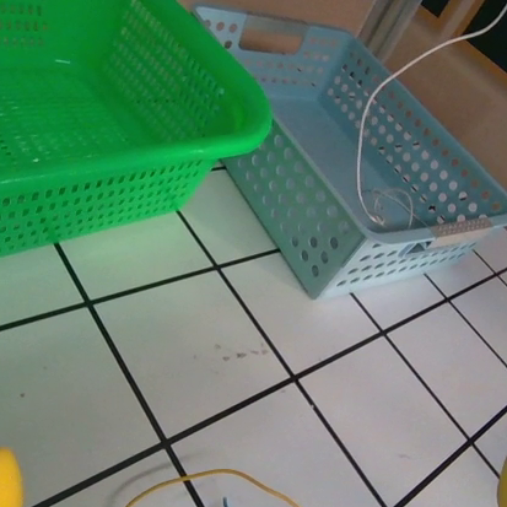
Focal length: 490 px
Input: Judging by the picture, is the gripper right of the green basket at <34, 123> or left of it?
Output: right
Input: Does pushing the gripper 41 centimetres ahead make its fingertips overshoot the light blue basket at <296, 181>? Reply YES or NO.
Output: YES
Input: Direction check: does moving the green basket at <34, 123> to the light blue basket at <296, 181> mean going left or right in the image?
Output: right
